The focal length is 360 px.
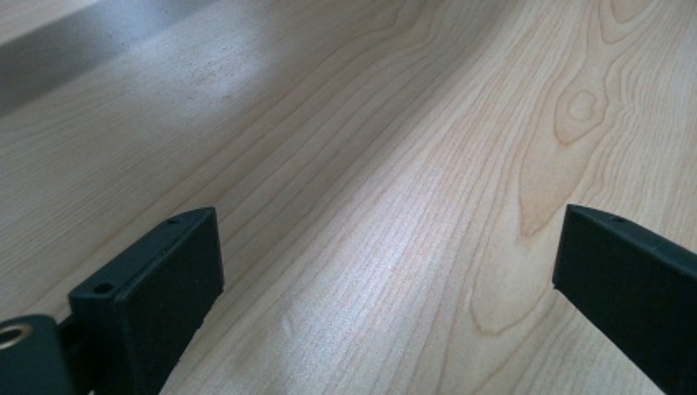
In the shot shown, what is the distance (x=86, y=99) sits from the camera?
221 mm

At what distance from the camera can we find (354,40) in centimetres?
25.6

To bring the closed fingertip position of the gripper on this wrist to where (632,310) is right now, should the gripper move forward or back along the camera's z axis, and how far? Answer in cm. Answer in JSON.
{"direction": "back", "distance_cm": 4.7}

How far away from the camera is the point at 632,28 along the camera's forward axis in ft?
0.845

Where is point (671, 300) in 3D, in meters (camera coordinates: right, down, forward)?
(0.055, 0.017, 0.061)

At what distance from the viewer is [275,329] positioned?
13.3 cm

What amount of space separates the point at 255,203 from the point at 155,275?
0.323 ft

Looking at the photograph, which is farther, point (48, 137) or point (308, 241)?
point (48, 137)

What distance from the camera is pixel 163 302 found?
0.238ft

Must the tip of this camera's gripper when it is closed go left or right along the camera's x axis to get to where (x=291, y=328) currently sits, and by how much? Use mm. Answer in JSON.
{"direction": "left", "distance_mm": 31}

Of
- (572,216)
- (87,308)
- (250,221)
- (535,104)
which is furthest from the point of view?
(535,104)

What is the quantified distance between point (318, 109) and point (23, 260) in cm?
15.5

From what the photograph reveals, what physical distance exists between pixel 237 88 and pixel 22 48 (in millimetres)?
181

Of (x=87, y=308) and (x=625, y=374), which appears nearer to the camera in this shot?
(x=87, y=308)

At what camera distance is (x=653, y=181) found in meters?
0.173

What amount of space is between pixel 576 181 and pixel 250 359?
16.6 centimetres

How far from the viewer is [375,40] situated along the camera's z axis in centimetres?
25.5

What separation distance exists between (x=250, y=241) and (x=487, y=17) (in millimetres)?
246

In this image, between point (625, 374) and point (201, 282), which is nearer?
point (201, 282)

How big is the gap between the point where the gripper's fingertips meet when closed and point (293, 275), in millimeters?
51

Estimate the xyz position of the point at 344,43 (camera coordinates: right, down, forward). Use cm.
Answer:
(-0.3, -11.0, 25.3)

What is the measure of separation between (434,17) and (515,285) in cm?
21.9

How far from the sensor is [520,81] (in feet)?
0.728

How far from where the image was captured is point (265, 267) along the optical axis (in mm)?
148

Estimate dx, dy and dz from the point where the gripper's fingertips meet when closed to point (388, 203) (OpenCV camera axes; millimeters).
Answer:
(9, -5, 53)

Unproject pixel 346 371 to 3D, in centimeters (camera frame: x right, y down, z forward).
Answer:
(-0.1, 6.0, 12.4)

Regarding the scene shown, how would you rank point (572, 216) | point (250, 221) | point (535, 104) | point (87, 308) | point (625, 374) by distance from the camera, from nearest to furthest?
point (87, 308), point (572, 216), point (625, 374), point (250, 221), point (535, 104)
